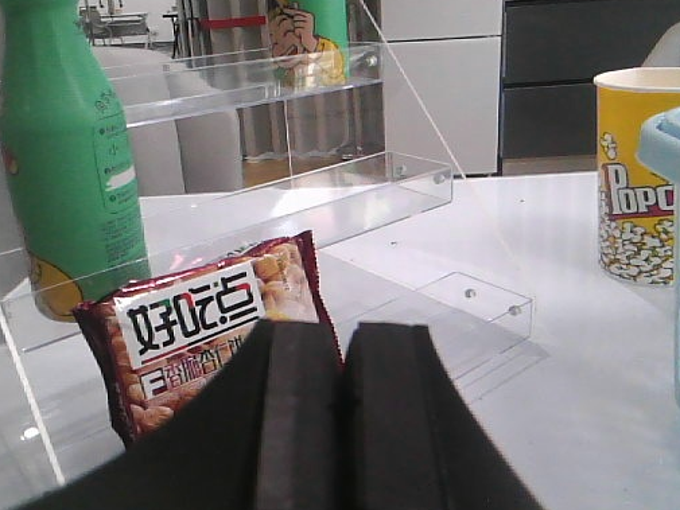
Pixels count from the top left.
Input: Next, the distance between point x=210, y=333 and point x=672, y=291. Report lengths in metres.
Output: Roughly 0.424 metres.
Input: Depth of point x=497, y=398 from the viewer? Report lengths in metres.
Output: Roughly 0.455 metres.
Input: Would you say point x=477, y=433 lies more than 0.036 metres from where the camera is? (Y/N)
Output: Y.
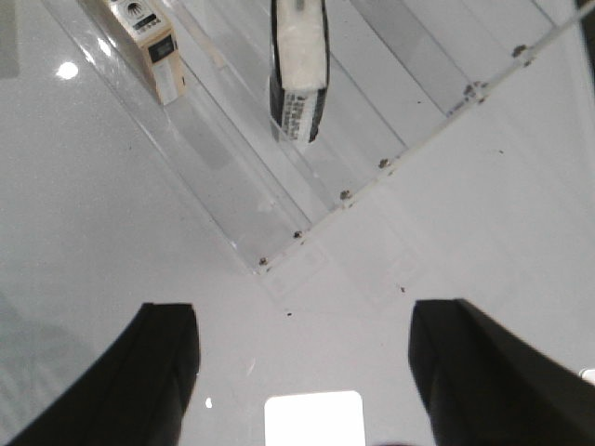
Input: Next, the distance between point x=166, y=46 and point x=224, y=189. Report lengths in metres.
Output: Roughly 0.109 metres.
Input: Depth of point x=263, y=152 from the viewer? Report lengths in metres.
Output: Roughly 0.354 metres.
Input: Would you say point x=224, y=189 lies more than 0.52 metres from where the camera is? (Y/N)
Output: N.
